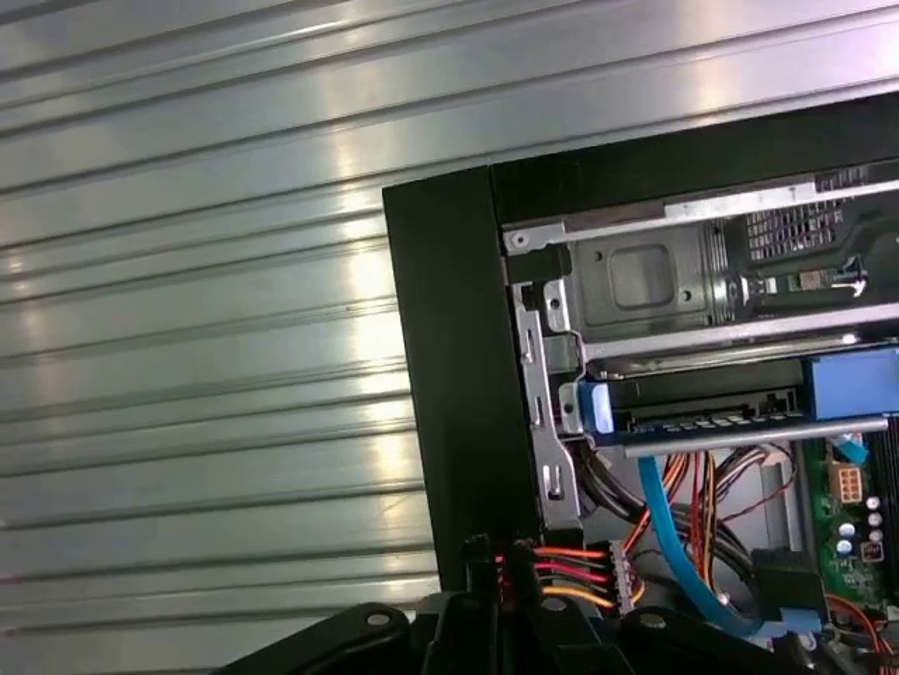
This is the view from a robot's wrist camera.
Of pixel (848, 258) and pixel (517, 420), pixel (517, 420) is higher.
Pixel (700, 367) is 153 mm above the table.
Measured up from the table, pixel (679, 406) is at 154 mm.
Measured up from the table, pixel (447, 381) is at 173 mm.
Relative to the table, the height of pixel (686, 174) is 175 mm.
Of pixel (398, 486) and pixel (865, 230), pixel (398, 486) is lower.
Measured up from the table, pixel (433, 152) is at 0 mm.
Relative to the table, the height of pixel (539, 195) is 174 mm.
